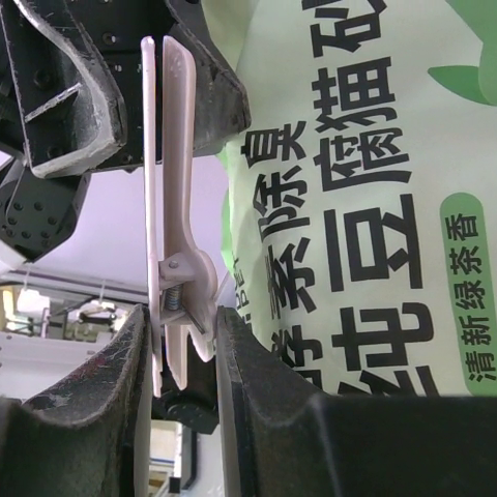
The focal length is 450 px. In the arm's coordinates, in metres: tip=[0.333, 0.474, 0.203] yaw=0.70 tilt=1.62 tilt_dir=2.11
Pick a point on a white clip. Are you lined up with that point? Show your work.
White clip: pixel (183, 273)
Spot straight below the gripper: (192, 313)
Gap right in the picture ≈ 0.015 m (measured in the arm's xy plane; from this camera angle, the point appears left of the landing spot)
Gap up in the picture ≈ 0.001 m
Picture right, in the arm's axes = (cos(yaw), sin(yaw)) = (cos(0.70), sin(0.70)) = (0.765, 0.644)
Picture up, in the arm's axes = (-sin(yaw), cos(yaw)) = (-0.644, 0.765)
Move = gap right × picture right + gap up × picture up = 0.015 × (0.765, 0.644) + 0.001 × (-0.644, 0.765) = (0.011, 0.010) m
New position = tip + move = (0.333, 0.474) + (0.011, 0.010) = (0.344, 0.484) m
Length of the move = √(0.011² + 0.010²) = 0.015 m
Lined up (within 0.02 m)? 0.015 < 0.02, so yes
